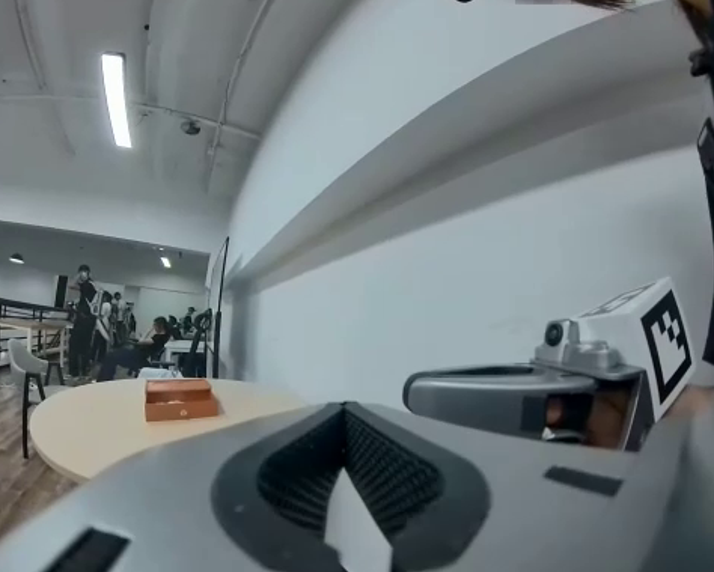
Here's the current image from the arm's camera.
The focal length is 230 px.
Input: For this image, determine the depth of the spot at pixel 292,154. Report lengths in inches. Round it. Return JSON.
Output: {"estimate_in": 41}
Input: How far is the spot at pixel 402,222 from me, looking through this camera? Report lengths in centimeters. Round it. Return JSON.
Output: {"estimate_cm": 65}
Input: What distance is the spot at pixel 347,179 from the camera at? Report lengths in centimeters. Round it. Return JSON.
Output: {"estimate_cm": 63}
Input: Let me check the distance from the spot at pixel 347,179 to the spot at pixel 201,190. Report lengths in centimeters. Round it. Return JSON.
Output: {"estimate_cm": 368}
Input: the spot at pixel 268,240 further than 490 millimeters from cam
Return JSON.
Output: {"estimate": true}
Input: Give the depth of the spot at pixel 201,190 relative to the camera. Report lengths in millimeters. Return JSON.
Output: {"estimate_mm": 3051}
